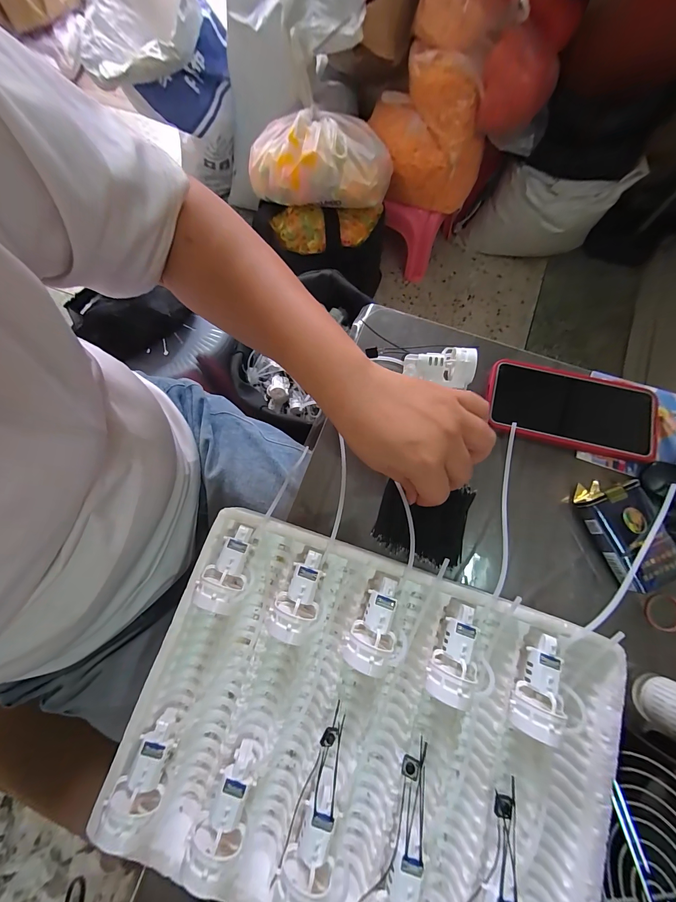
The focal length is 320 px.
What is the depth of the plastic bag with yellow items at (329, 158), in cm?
85.8
